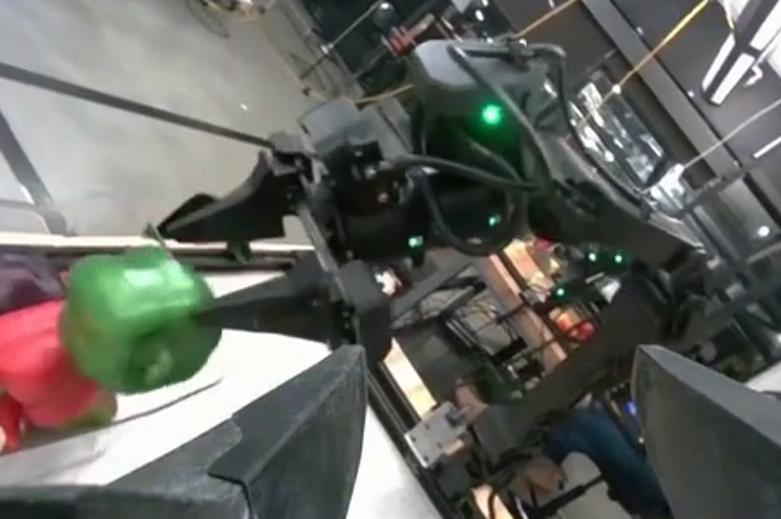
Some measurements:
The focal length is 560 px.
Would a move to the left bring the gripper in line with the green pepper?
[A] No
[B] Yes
B
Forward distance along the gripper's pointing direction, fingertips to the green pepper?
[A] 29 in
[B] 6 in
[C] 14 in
B
